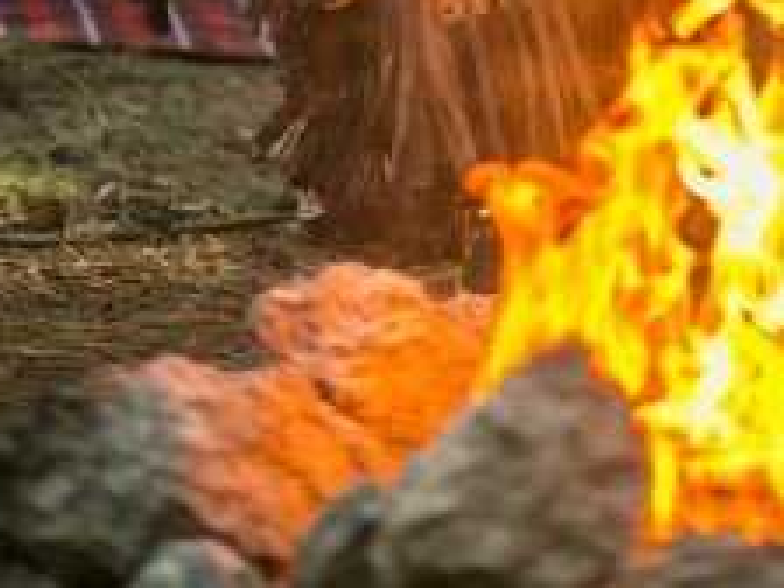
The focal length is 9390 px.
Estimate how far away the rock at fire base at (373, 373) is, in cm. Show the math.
Edge pixels: (269, 288), (446, 423)
True size ≈ 19.6 cm
Apparent size = √((446 − 269)² + (423 − 288)²) = 223 px
Depth = focal length × true size ÷ apparent size = 9390 × 19.6 ÷ 223 = 825.3 cm
